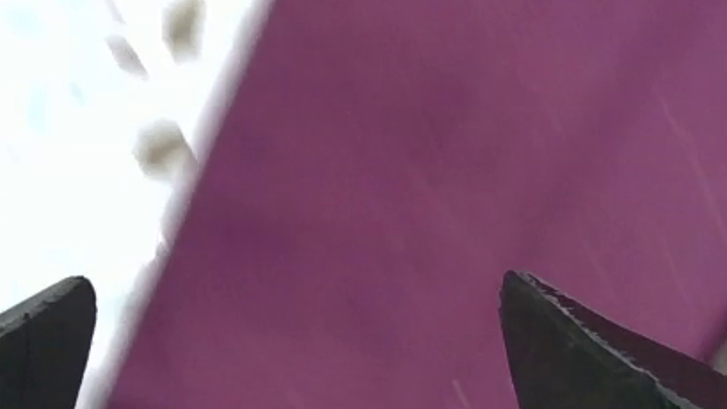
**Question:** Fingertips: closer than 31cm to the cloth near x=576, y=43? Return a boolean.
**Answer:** True

